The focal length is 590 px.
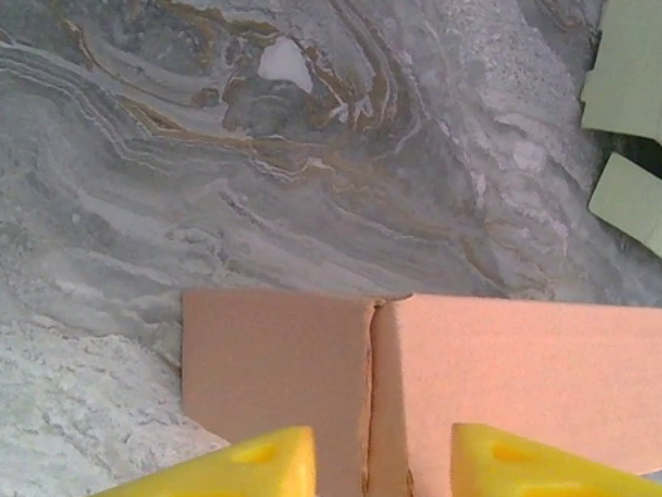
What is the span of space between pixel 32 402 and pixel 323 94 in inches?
5.47

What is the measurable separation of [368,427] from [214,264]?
0.102m

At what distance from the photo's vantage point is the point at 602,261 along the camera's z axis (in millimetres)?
310

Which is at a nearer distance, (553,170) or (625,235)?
(553,170)

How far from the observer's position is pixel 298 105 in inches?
8.45

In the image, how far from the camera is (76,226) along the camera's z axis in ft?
0.579

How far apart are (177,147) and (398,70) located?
0.099 metres

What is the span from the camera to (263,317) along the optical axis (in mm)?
146

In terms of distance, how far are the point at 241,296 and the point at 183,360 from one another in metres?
0.045

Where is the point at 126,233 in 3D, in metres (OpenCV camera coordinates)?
(-0.062, -0.005, 0.184)

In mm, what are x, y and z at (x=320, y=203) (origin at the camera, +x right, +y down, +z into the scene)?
(-4, -17, 219)

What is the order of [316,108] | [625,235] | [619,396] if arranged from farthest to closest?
[625,235]
[316,108]
[619,396]

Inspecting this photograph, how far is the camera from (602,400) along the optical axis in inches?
5.25

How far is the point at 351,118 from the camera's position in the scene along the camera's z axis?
0.744ft

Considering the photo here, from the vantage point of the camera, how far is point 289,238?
21.2 cm

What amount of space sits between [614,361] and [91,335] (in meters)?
0.145

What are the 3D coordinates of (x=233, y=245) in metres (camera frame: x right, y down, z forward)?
(-0.033, -0.001, 0.201)

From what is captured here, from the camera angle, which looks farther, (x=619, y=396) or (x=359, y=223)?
(x=359, y=223)

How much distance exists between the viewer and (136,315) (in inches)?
7.28

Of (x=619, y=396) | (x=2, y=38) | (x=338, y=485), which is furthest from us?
(x=2, y=38)

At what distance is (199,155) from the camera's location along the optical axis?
0.642 feet

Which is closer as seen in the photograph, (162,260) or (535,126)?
(162,260)

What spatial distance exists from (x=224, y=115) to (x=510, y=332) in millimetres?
124
